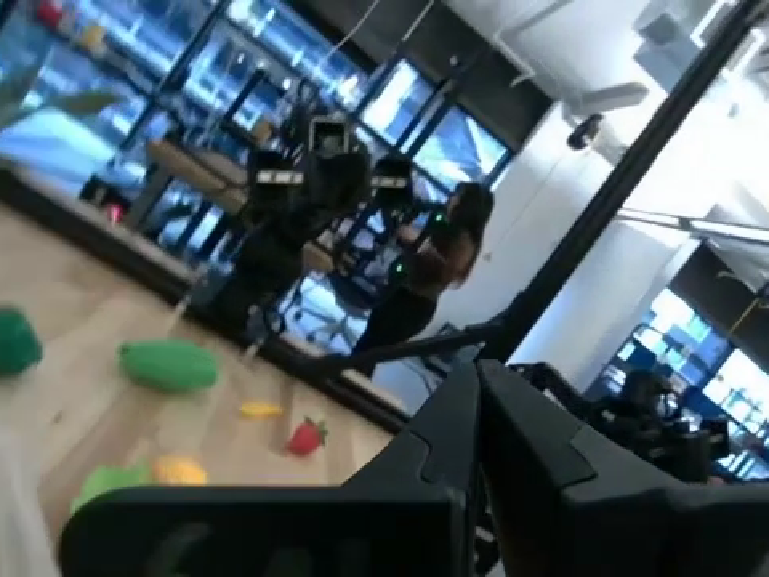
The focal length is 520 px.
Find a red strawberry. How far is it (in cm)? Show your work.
Position in the image: (305, 441)
Edge pixels: (293, 453), (322, 423)
Size in pixels = √((322 − 293)² + (453 − 423)²) = 42 px
Real size ≈ 4.3 cm
Depth = focal length × real size ÷ size in pixels = 520 × 4.3 ÷ 42 = 53.2 cm
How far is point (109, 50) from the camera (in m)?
4.031
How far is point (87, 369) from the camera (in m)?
0.457
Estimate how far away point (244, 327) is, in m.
0.731
